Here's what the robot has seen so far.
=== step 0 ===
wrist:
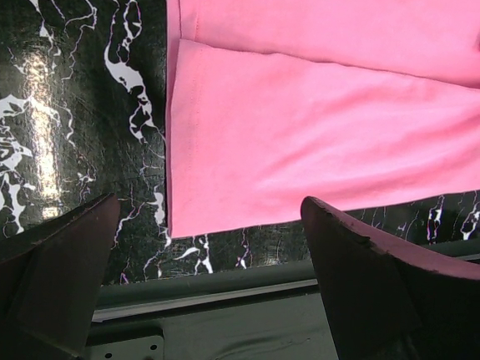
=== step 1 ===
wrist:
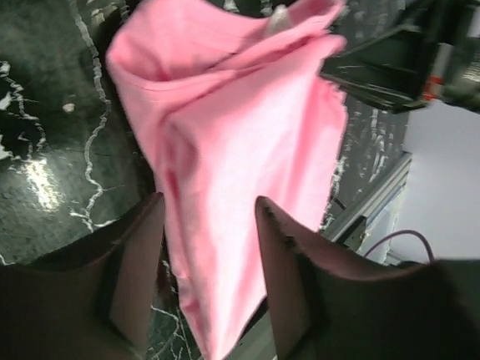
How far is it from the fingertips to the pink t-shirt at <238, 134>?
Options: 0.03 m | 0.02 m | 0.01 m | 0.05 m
0.05 m
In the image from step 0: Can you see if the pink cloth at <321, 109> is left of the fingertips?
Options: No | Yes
No
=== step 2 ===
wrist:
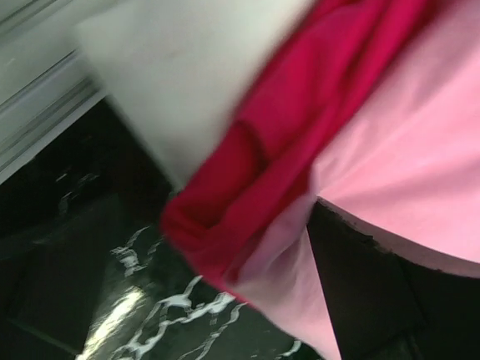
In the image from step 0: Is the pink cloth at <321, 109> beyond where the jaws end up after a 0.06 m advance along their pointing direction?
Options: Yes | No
Yes
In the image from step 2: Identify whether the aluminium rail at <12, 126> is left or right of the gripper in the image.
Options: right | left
left
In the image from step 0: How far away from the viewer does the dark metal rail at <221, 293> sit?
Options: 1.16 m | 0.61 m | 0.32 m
0.32 m
